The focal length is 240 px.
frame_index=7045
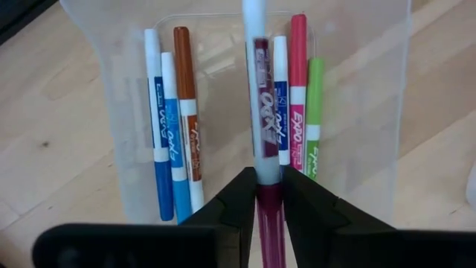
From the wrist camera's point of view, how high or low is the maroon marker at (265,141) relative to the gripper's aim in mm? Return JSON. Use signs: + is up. {"up_mm": 22}
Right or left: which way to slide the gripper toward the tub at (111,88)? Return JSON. {"result": "left"}
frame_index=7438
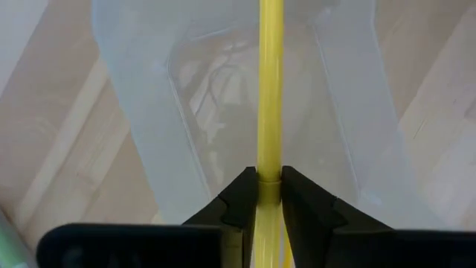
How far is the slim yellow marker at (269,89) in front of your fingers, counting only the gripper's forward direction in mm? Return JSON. {"result_mm": 8}
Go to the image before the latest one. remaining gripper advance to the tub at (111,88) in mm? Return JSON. {"result_mm": 75}
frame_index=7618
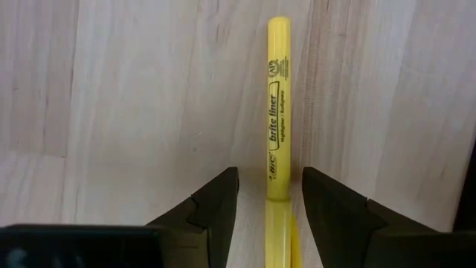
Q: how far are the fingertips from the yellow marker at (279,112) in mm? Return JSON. {"result_mm": 32}
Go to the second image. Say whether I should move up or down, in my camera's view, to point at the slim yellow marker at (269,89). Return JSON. {"result": "up"}
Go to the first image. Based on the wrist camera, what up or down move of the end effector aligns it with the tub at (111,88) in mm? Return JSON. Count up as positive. {"up_mm": 29}
